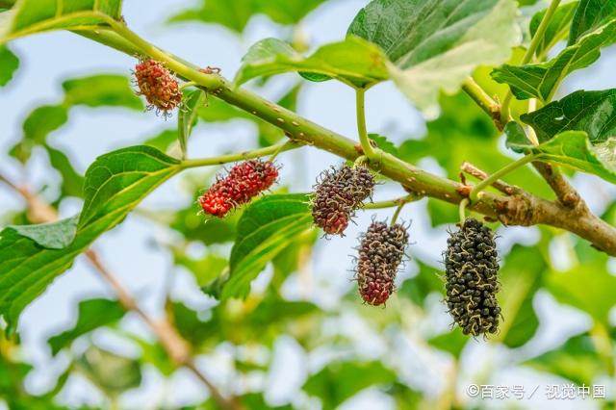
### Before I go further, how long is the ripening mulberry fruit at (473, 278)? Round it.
I make the ripening mulberry fruit at (473, 278) about 1 inch.

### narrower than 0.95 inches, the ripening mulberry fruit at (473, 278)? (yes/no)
Yes.

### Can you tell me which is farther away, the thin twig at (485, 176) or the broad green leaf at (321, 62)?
The thin twig, I'd say.

